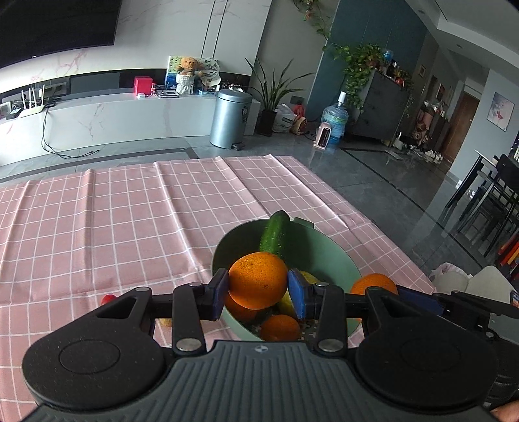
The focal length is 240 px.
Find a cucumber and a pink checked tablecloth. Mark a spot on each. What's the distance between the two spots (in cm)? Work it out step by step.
Cucumber: pixel (276, 233), depth ≈ 31.0 cm
Pink checked tablecloth: pixel (129, 220), depth ≈ 38.3 cm
Difference in the image plane ≈ 25.1 cm
Depth difference = 38.3 − 31.0 = 7.3 cm
Distance = √(difference in the image plane² + depth difference²) = √(25.1² + 7.3²) = 26.1 cm
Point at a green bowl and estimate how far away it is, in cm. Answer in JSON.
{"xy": [327, 253], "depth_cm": 34.6}
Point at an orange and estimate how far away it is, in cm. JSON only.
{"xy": [256, 279], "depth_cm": 13.5}
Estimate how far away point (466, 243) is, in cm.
160.9
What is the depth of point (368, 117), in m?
2.604
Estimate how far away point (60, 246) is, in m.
0.292
